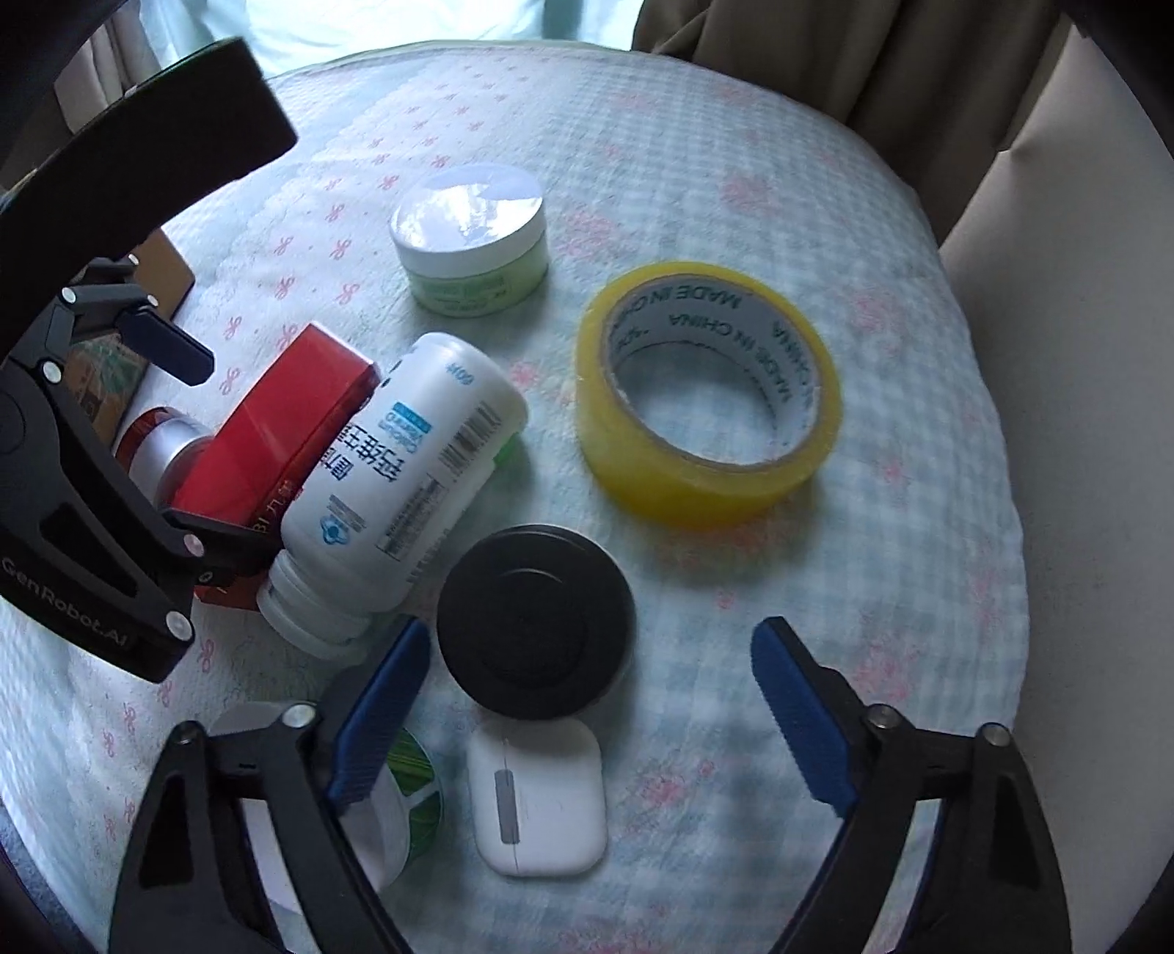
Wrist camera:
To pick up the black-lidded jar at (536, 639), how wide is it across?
Just about 5.6 cm.
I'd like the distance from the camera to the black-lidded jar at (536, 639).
Around 12.2 cm.
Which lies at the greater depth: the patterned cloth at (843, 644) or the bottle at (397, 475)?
The patterned cloth is the more distant one.
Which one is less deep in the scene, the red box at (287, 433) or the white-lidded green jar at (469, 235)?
the red box
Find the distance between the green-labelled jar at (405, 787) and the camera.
11.2 cm or so.
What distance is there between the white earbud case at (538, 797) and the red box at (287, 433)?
Just about 14.9 cm.
